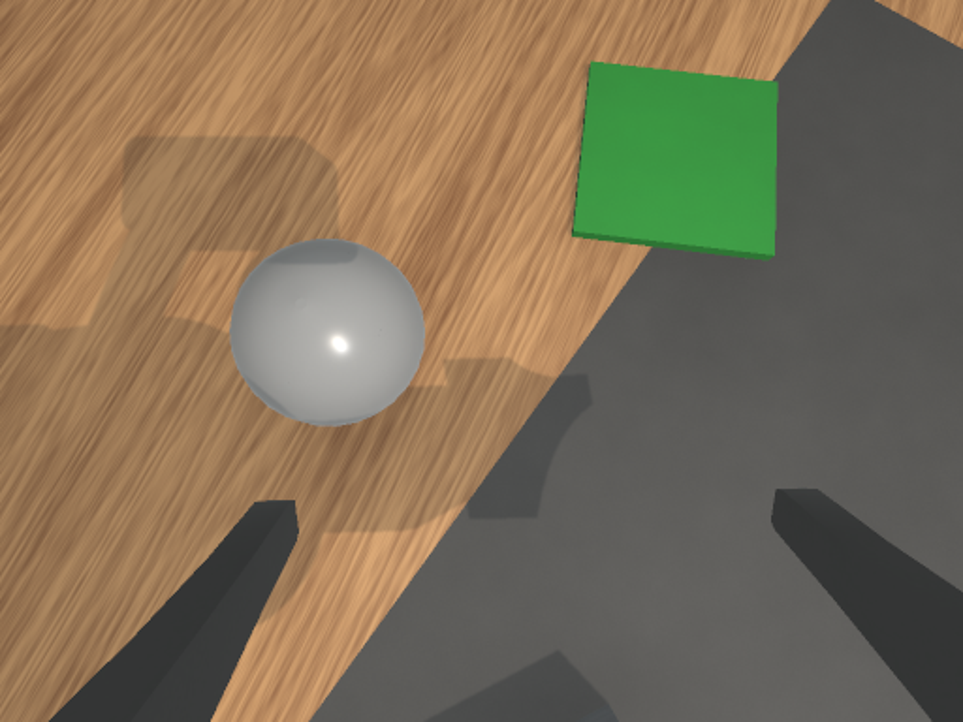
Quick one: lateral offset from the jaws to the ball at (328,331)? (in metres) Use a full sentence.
The arm's lateral step to align the jaws with the ball at (328,331) is 0.05 metres left.
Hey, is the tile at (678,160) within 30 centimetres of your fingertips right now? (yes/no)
yes
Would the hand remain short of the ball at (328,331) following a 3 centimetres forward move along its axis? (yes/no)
yes
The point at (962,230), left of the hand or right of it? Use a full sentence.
Measured against the claw, the point at (962,230) lies right.
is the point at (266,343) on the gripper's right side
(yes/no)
no
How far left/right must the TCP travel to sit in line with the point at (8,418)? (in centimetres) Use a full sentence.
Relative to the jaws, the side-to-side position of the point at (8,418) is 18 centimetres left.
